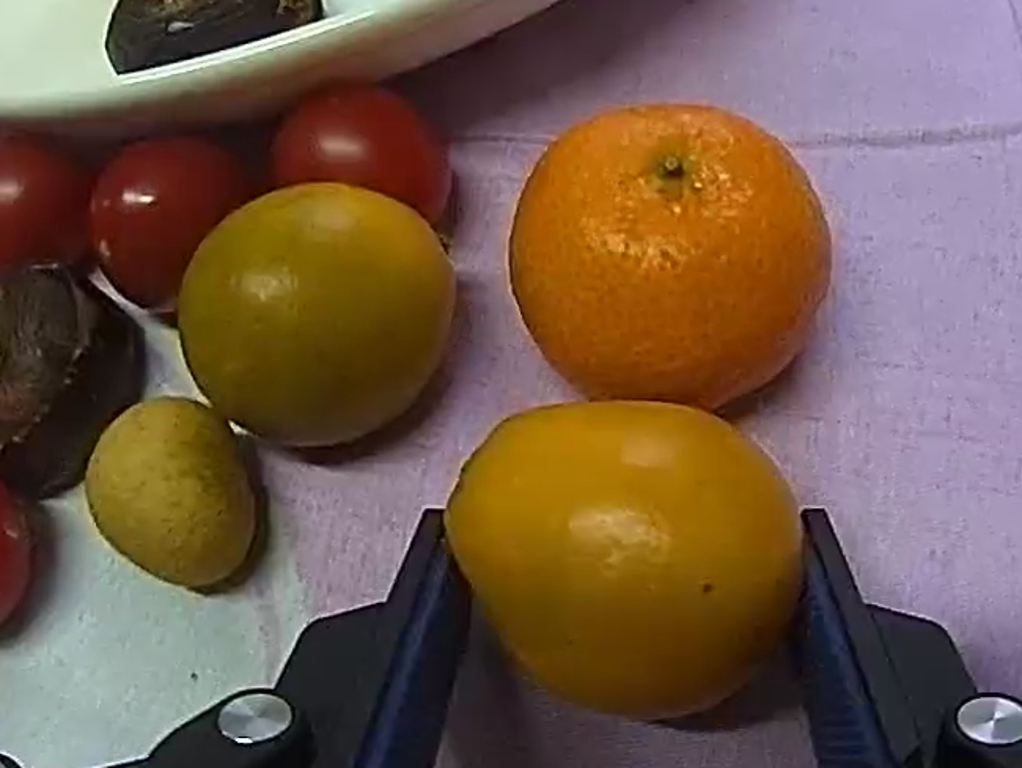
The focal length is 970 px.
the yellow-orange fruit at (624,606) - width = 38 mm
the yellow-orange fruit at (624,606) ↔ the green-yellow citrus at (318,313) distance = 57 mm
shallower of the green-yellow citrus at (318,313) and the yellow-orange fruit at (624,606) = the yellow-orange fruit
